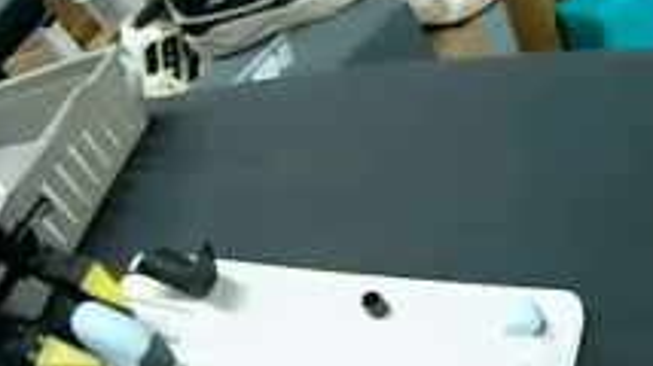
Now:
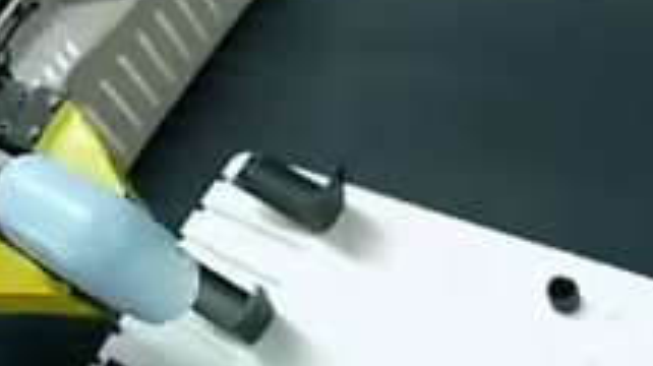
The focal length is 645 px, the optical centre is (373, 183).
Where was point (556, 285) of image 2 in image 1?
[368, 298]
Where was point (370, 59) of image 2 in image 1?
[235, 162]
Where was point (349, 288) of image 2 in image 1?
[224, 331]
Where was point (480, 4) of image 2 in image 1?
[315, 106]
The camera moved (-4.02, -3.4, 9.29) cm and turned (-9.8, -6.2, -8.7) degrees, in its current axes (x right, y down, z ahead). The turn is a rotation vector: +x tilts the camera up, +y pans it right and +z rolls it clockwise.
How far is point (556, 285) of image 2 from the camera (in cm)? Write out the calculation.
Match in image 1: (368, 298)
Lens distortion: too large to triangulate
Depth ~ 22.7 cm
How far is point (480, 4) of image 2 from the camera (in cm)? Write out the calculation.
Match in image 1: (315, 106)
Lens distortion: too large to triangulate
Depth ~ 36.7 cm
